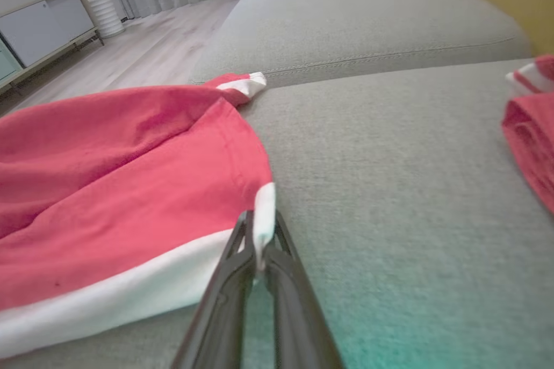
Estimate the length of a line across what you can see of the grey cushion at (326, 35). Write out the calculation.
Actual span ≈ 50.1 cm
Edges: (216, 35), (524, 35)
Span in pixels = 524 - 216 = 308 px
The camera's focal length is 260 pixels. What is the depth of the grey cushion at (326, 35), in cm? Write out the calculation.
Distance from the camera = focal length × actual span / span in pixels = 260 × 50.1 / 308 = 42.3 cm
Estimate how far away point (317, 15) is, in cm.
45.1
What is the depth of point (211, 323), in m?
0.062
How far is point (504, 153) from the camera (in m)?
0.142
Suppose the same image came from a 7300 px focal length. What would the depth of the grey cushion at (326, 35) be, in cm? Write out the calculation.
Distance from the camera = focal length × actual span / span in pixels = 7300 × 50.1 / 308 = 1187.4 cm
